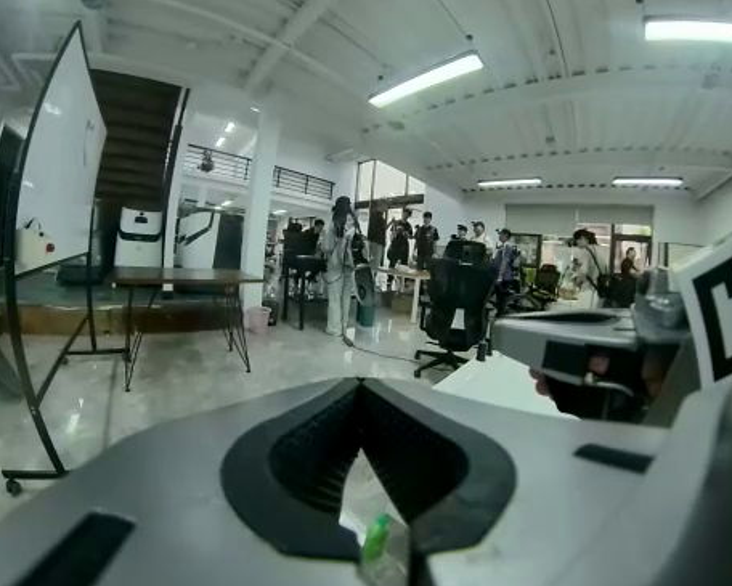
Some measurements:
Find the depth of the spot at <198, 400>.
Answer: 131.9 cm
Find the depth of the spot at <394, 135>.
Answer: 325.9 cm
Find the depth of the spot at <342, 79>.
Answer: 191.8 cm
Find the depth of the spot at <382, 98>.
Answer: 195.9 cm
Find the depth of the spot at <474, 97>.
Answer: 208.5 cm
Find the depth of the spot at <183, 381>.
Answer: 145.5 cm
